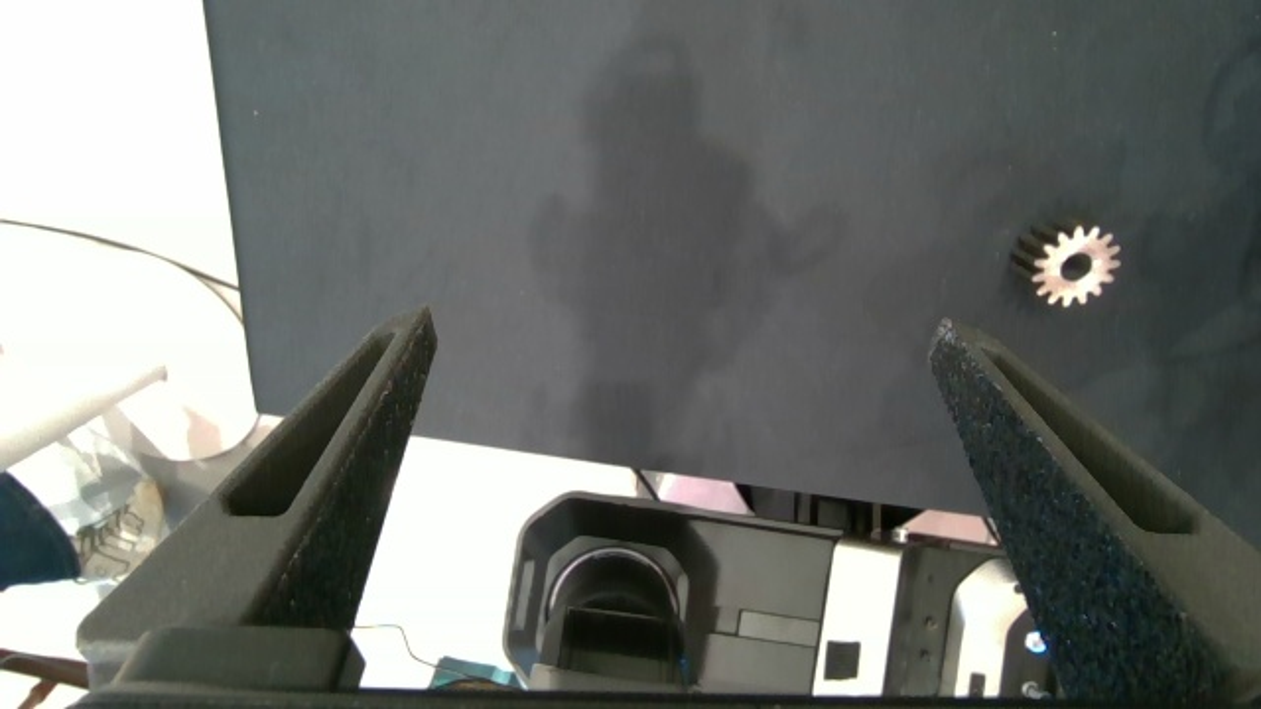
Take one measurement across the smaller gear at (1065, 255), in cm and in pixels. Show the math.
Real span ≈ 4.0 cm
Edge pixels: (1063, 228), (1070, 303)
Apparent span = √((1070 − 1063)² + (303 − 228)²) = 75 px
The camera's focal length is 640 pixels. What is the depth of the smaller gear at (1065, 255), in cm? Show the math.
Depth = focal length × real span ÷ apparent span = 640 × 4.0 ÷ 75 = 34.1 cm
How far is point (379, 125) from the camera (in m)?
0.334
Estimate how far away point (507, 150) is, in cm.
33.6
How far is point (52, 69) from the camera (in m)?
0.993
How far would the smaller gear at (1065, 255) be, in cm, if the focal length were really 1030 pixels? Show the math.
Depth = focal length × real span ÷ apparent span = 1030 × 4.0 ÷ 75 = 54.9 cm
